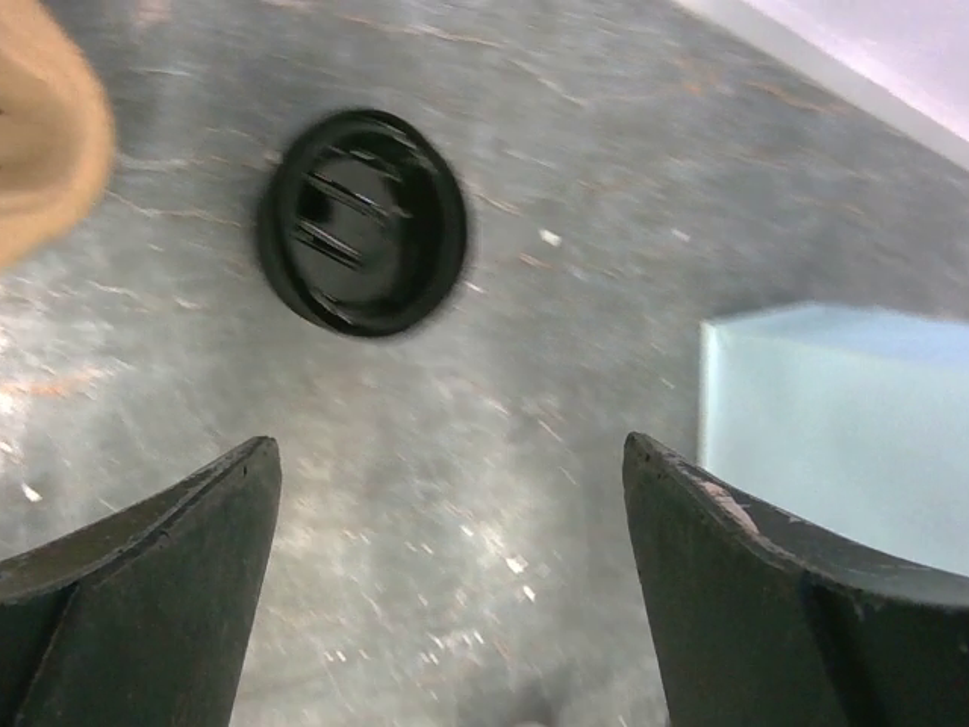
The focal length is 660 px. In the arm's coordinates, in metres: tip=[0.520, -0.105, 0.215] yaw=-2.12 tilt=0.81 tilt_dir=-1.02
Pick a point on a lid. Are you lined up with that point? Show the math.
Lid: pixel (364, 218)
Spot straight below the gripper: (278, 340)
Gap right in the picture ≈ 0.031 m
Gap up in the picture ≈ 0.057 m
Picture right, in the arm's axes = (cos(yaw), sin(yaw)) = (cos(-2.12), sin(-2.12)) = (-0.522, -0.853)
Picture up, in the arm's axes = (-sin(yaw), cos(yaw)) = (0.853, -0.522)
Move = gap right × picture right + gap up × picture up = 0.031 × (-0.522, -0.853) + 0.057 × (0.853, -0.522) = (0.032, -0.056) m
Goal = tip + move = (0.520, -0.105) + (0.032, -0.056) = (0.552, -0.161) m
Distance to move = √(0.032² + (-0.056)²) = 0.064 m
Lined up (within 0.02 m)? 0.064 ≥ 0.02, so no
